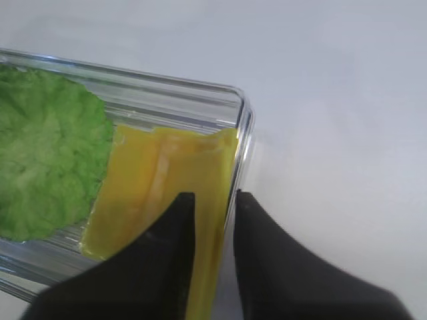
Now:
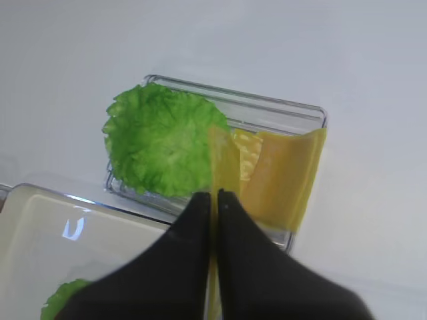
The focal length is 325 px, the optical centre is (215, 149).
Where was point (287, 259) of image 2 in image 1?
on the gripper
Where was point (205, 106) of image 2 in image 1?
[71, 89]
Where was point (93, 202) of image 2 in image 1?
out of view
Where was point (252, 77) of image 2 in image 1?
[154, 40]
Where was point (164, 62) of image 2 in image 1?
[30, 25]
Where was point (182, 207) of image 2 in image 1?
[48, 252]
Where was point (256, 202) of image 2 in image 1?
hidden
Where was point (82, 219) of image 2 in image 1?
out of view
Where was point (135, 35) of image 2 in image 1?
out of view
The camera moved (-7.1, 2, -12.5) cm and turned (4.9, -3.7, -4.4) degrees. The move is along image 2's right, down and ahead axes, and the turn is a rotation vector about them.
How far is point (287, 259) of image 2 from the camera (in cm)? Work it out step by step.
In image 1: it moves with the camera, so can't triangulate
Depth ≈ 7.3 cm
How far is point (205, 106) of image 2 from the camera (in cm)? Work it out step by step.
In image 1: (71, 89)
Lens distortion: small
With the camera's turn undone = (71, 89) rotated by (-4.9, 3.7, 4.4) degrees = (101, 109)
Disparity in x = 101 - 205 = -104 px
Pixels from centre = 101 - 215 = -114 px
Depth = (focal length * move right - pixels from centre * move ahead) / disparity = (325 * (-7.1) - (-114) * (-12.5)) / (-104) = (-2307.5 - 1425) / (-104) = -3732.5 / (-104) = 35.9 cm
